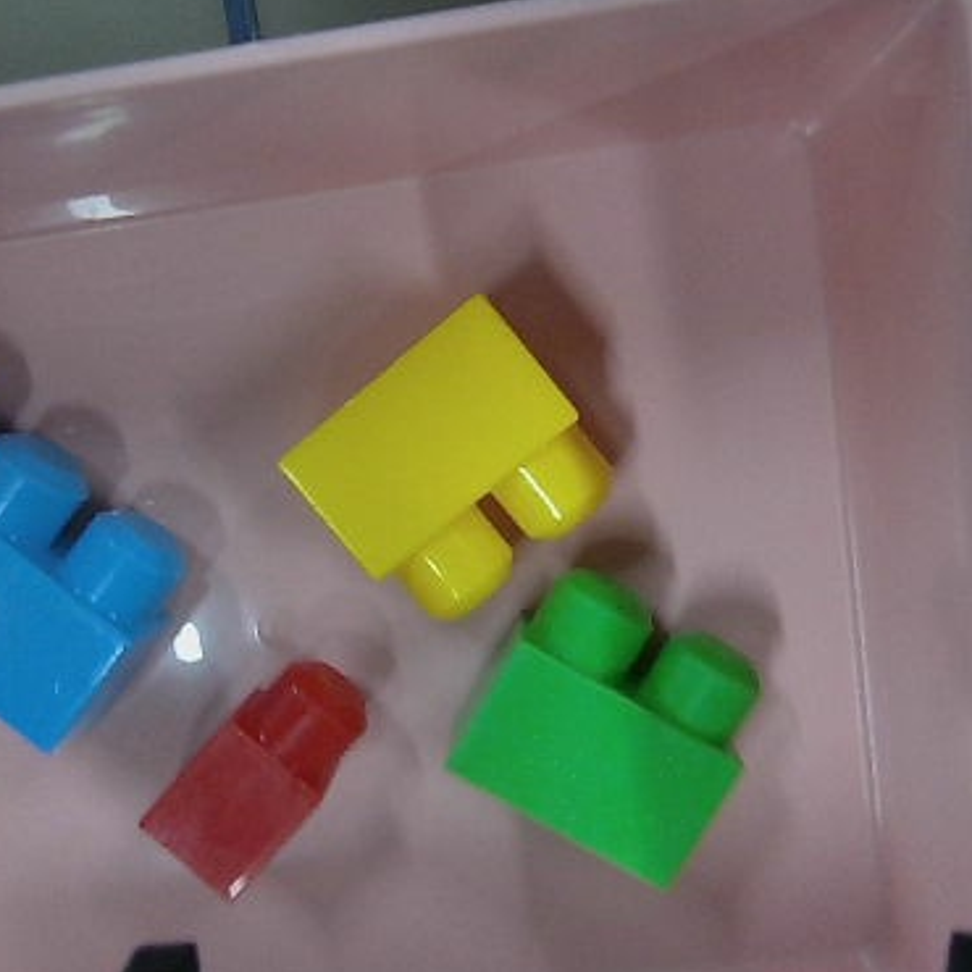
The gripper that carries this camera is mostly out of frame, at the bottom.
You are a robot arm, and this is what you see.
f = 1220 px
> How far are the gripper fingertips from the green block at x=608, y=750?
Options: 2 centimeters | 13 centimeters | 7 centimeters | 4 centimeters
13 centimeters
